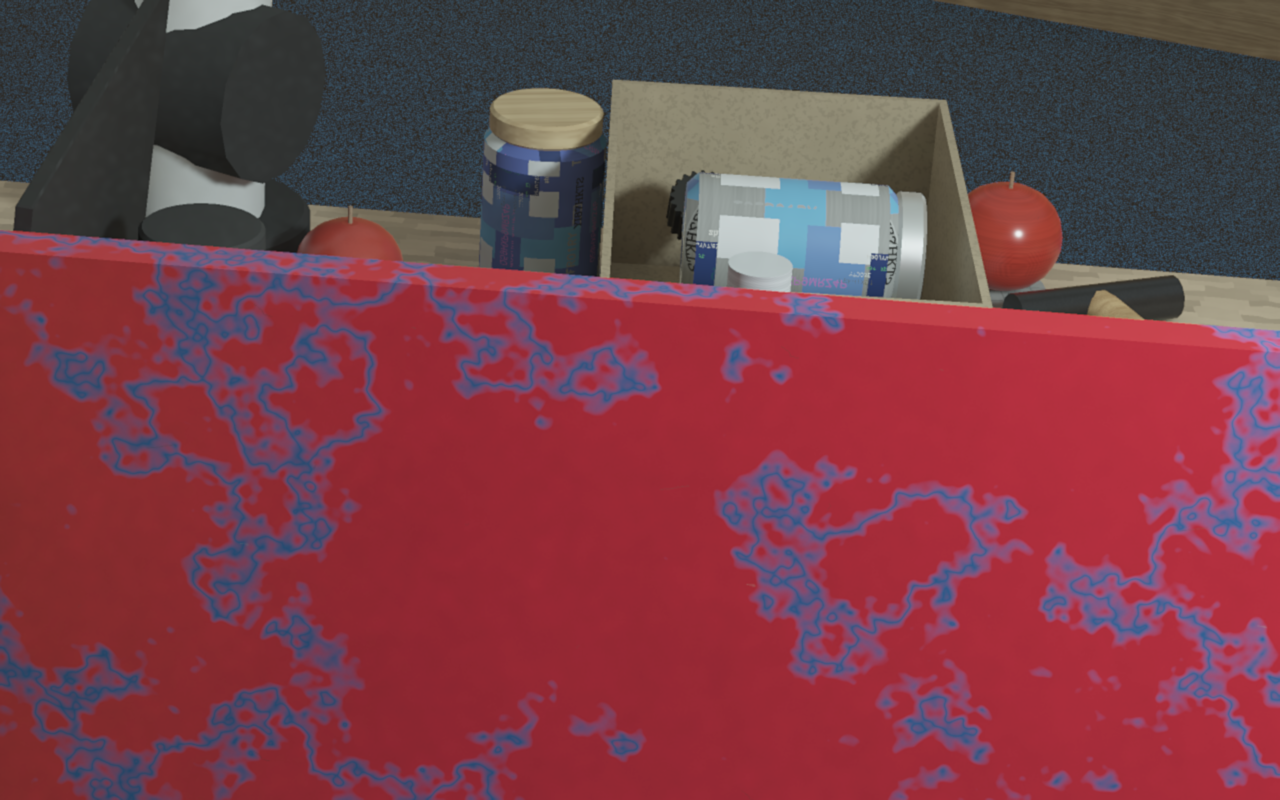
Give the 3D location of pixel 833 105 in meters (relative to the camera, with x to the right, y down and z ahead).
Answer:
(0.116, -0.176, 1.789)

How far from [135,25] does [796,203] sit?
1.174ft

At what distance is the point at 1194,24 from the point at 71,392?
11.315 feet

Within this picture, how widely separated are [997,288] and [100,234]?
22.46 inches

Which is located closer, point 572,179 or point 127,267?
point 127,267

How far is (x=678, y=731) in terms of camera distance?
1.206m

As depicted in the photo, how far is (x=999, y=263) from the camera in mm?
1807

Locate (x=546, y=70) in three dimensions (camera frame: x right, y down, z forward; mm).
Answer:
(-130, -457, 4152)

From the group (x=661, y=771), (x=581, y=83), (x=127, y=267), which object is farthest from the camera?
(x=581, y=83)

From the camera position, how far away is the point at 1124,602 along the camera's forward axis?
116.8 centimetres

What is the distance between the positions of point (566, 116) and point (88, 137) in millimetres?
365

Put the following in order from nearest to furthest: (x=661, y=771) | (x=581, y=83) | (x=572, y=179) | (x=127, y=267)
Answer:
(x=127, y=267) → (x=661, y=771) → (x=572, y=179) → (x=581, y=83)

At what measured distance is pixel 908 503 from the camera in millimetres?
1155

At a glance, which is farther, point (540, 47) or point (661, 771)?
point (540, 47)

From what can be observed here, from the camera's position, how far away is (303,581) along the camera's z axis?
1.186 m

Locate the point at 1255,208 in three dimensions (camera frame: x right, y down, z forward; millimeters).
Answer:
(792, -246, 3851)

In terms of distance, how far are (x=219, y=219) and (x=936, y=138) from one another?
18.44 inches

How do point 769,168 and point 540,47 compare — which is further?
point 540,47

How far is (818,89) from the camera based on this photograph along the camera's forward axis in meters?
4.149

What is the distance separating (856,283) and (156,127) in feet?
1.413

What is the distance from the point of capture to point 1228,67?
14.224 ft

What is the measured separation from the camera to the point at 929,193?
1.812 metres

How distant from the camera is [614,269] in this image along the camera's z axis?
182.8 cm
